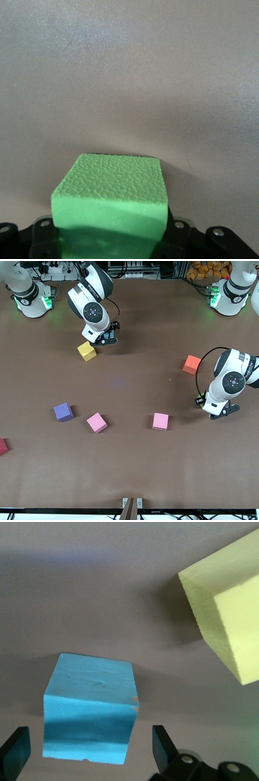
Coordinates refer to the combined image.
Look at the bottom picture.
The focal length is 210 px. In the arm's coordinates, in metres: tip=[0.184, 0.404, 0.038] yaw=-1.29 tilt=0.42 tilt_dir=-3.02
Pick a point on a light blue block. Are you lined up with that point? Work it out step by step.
Light blue block: at (89, 708)
Where the gripper would land: (91, 728)
Gap right in the image ≈ 0.002 m
Gap up in the image ≈ 0.040 m
Image right, in the arm's axes = (cos(yaw), sin(yaw)) = (cos(-1.29), sin(-1.29)) = (0.277, -0.961)
Image up, in the arm's axes = (-sin(yaw), cos(yaw)) = (0.961, 0.277)
Move = gap right × image right + gap up × image up = 0.002 × (0.277, -0.961) + 0.040 × (0.961, 0.277) = (0.039, 0.009) m
Target = tip + move = (0.184, 0.404) + (0.039, 0.009) = (0.223, 0.413) m
Length of the move = √(0.039² + 0.009²) = 0.040 m
Lined up (within 0.02 m)? 0.040 ≥ 0.02, so no
